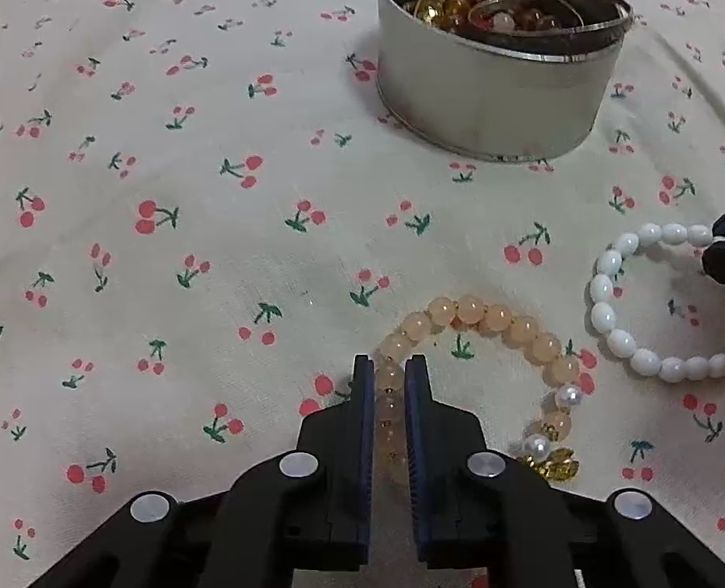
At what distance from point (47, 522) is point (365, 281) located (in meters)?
0.13

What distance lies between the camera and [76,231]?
0.520ft

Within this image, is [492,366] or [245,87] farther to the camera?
[245,87]

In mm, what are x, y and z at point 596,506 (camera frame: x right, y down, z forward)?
(41, 39, 72)

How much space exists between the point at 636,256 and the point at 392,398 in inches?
3.91

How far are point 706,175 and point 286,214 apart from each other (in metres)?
0.17

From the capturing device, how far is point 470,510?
75 millimetres

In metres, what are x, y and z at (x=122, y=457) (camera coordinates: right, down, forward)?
(-0.073, 0.051, 0.129)

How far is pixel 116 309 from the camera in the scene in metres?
0.15

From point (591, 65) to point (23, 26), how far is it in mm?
316

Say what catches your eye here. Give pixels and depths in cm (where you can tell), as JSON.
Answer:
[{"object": "cherry-print bedspread", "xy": [72, 210], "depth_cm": 16.1}, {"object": "white oval-bead bracelet", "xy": [607, 288]}, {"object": "round metal tin", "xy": [486, 101], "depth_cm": 14.8}, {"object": "peach bead bracelet", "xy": [494, 320]}]

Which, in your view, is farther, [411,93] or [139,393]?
[411,93]

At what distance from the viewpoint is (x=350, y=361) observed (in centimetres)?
13.8

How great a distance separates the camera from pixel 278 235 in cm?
15.3

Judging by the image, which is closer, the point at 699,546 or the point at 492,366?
the point at 699,546

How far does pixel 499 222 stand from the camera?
153mm

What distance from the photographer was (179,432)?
133 mm

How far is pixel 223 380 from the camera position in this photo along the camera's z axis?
0.456 feet
